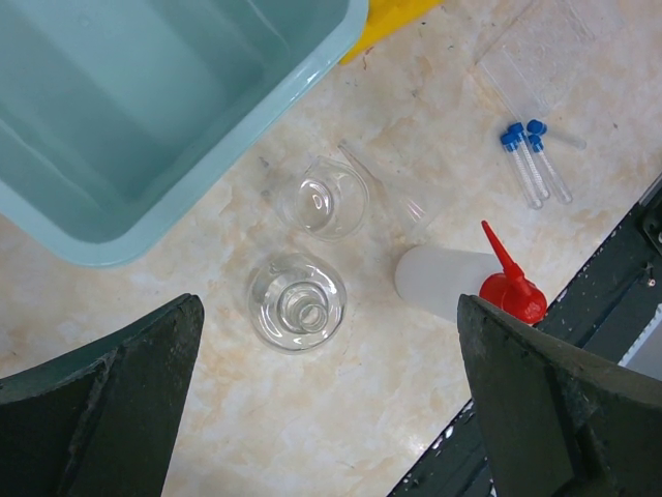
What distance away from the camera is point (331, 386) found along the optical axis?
1.337 feet

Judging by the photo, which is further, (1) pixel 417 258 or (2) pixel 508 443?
(1) pixel 417 258

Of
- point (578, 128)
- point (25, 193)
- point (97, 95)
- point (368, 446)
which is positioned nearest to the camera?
point (25, 193)

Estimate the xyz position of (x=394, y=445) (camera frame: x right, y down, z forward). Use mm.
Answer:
(61, 191, 432)

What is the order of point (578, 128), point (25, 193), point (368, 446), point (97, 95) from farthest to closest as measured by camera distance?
point (578, 128) > point (368, 446) > point (97, 95) > point (25, 193)

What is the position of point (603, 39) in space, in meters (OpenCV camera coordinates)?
(0.290, -0.222, 0.472)

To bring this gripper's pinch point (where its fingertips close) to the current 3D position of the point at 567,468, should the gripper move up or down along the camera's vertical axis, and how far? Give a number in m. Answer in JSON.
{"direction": "down", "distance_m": 0.021}

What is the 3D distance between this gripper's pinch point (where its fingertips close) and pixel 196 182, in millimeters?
110

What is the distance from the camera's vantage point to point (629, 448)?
0.212 feet

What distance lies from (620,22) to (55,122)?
0.56 meters

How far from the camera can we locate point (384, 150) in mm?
406

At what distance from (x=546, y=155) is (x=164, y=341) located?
1.482 feet

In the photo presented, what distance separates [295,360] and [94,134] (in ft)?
0.80

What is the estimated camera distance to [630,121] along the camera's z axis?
1.615 feet

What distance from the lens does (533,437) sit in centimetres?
9.5

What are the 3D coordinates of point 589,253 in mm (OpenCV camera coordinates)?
(282, 5, 488)

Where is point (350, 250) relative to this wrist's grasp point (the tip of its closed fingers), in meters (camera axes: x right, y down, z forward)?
(0.018, -0.018, 0.253)

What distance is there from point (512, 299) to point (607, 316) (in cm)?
28.3

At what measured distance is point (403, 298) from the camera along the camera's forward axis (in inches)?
16.35

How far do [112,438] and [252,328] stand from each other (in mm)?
296

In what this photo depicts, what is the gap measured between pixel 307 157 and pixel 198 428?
24.7 cm

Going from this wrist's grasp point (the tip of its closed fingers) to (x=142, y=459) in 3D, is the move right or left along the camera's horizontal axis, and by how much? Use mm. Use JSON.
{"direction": "left", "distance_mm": 42}

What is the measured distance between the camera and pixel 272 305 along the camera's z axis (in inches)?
15.15

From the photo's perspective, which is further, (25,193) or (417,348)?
(417,348)

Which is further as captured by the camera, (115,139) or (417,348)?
(417,348)

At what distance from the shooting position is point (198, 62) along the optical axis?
1.143 feet

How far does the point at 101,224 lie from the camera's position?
0.24 metres
